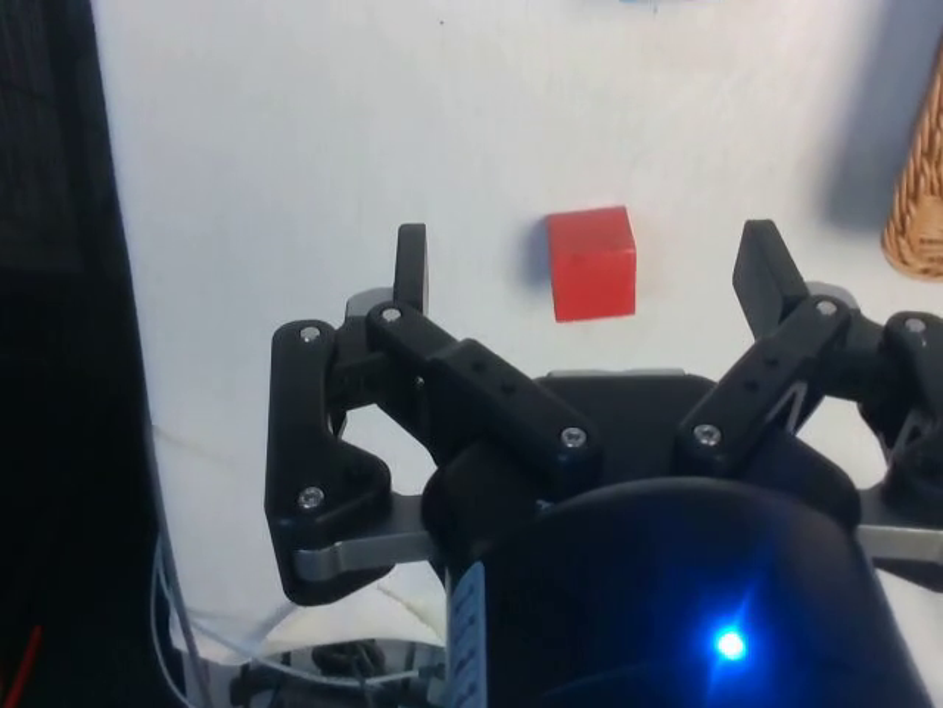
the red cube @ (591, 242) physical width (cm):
4.9
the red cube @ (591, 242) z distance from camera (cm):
53.2
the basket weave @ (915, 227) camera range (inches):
20.1
